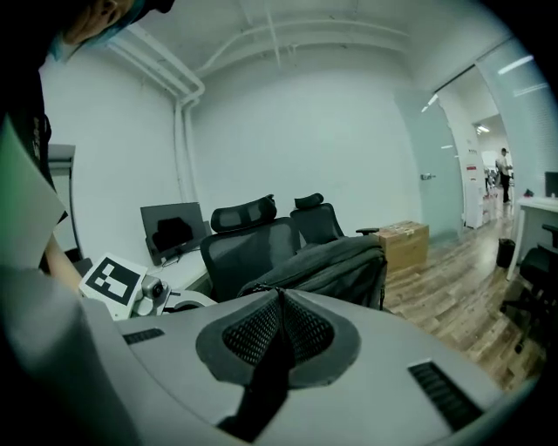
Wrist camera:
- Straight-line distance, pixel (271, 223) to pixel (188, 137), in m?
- 1.87 m or so.
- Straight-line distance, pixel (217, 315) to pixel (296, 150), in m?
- 1.75 m or so.
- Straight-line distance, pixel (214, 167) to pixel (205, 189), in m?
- 0.32 m or so.
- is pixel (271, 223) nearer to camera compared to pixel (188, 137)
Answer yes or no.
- yes
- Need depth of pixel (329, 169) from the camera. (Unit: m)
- Close to 1.50 m.
